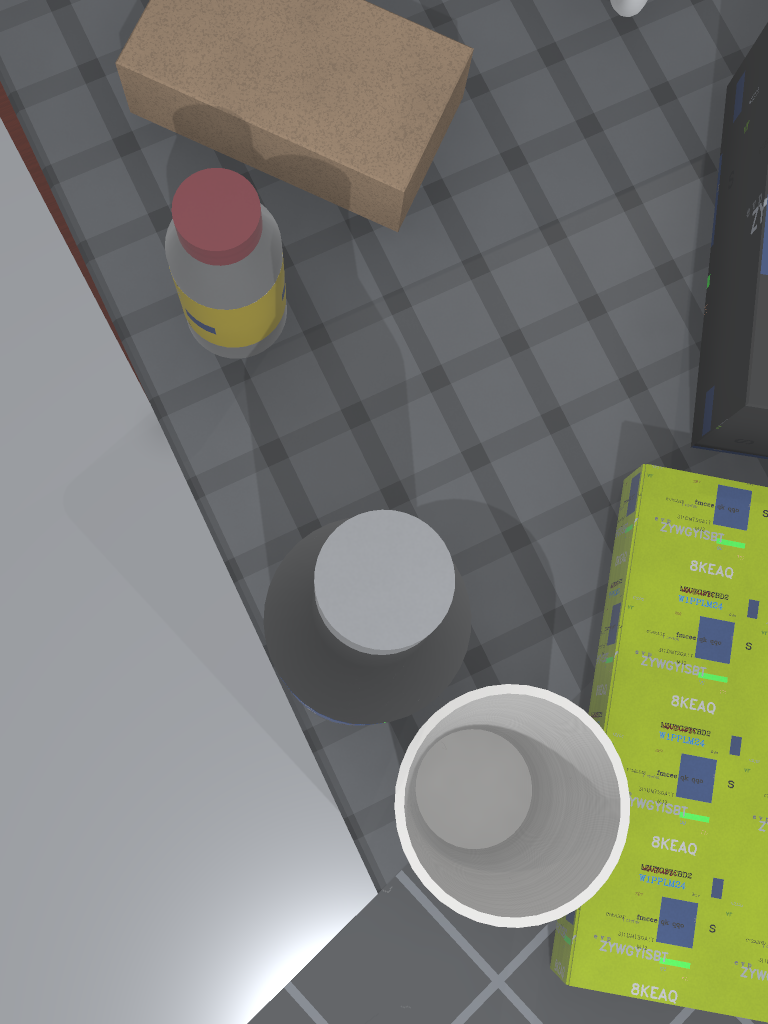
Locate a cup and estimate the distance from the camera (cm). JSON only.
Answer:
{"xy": [512, 805], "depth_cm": 47.1}

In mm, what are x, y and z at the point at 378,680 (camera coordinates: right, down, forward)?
(-1, 44, 313)

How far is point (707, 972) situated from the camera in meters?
0.44

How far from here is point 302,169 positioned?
496mm

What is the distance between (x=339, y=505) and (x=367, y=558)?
0.779 feet

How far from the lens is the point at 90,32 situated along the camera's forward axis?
20.62 inches

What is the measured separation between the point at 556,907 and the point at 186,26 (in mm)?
361

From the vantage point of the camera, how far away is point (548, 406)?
1.655 feet

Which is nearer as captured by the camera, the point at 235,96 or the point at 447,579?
the point at 447,579

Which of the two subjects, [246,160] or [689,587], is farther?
[246,160]

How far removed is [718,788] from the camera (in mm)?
448

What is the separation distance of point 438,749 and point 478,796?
24 millimetres

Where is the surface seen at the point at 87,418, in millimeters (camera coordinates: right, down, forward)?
(-336, -106, 1362)

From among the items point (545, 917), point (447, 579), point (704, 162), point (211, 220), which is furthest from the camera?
point (704, 162)

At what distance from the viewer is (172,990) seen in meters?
1.26

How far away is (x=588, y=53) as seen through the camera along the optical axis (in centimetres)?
53.4

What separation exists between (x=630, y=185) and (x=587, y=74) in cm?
5.5

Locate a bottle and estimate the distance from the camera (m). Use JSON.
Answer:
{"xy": [371, 611], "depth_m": 0.254}

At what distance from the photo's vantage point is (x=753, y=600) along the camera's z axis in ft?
1.51
